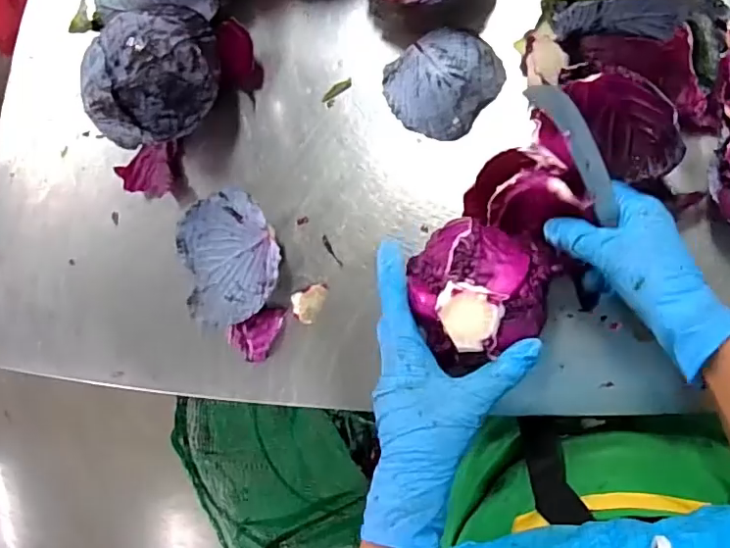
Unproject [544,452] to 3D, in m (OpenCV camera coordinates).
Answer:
(0.135, 0.140, 0.440)

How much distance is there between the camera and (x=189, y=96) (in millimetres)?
490

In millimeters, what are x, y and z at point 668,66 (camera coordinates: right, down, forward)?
(237, -170, 419)

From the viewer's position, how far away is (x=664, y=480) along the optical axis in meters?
0.38

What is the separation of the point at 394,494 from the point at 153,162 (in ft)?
1.32

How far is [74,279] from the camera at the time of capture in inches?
24.23

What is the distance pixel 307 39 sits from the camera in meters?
0.55

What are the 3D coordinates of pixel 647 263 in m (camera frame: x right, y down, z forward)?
(0.176, -0.006, 0.349)

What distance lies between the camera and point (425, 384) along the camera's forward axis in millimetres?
386

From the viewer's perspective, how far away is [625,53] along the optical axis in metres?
0.42

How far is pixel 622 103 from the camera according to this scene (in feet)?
1.31

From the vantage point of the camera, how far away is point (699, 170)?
0.43 m

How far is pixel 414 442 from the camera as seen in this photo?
0.38m
